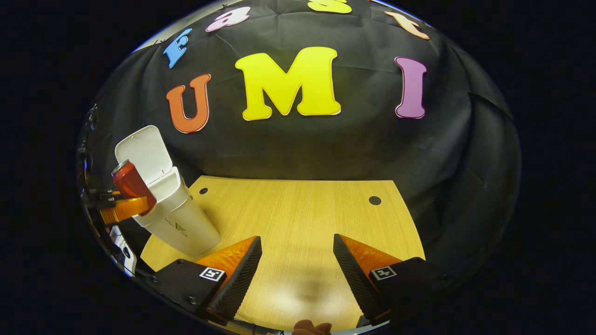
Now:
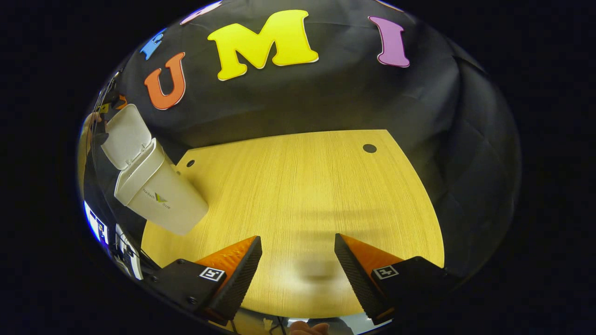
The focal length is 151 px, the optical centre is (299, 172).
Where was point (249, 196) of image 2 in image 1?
[261, 235]
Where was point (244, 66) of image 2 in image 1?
[269, 109]
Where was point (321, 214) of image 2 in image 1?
[324, 258]
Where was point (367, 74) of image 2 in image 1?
[382, 129]
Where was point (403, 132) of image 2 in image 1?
[408, 180]
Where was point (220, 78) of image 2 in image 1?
[244, 117]
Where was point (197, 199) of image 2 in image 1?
[210, 229]
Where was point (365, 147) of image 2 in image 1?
[371, 199]
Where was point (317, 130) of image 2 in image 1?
[329, 177]
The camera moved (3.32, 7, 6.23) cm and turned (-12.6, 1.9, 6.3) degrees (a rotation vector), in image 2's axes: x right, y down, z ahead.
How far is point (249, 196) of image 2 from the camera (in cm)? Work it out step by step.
Same point in image 1: (261, 235)
Lens distortion: too large to triangulate
Depth by eye: about 45.8 cm
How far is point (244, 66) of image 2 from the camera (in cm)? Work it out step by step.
Same point in image 1: (269, 109)
Lens distortion: too large to triangulate
Depth by eye: about 36.7 cm
